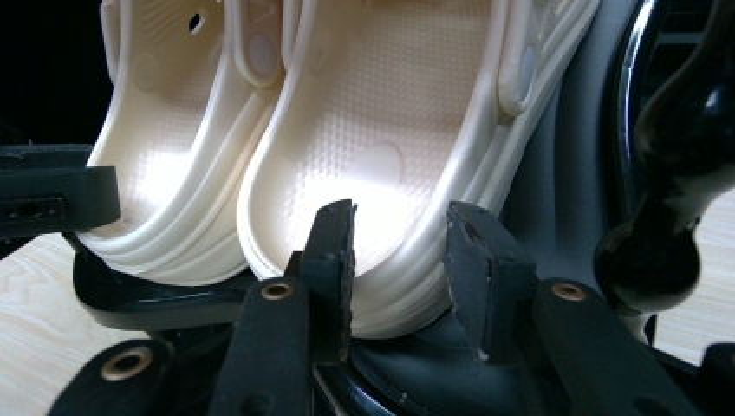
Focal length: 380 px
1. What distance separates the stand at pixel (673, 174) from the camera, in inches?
2.2
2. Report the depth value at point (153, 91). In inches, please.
7.3
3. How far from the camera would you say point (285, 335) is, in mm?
60
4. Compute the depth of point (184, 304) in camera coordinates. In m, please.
0.171
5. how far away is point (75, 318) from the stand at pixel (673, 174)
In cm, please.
40.9
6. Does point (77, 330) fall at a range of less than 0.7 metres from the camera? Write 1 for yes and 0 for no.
1
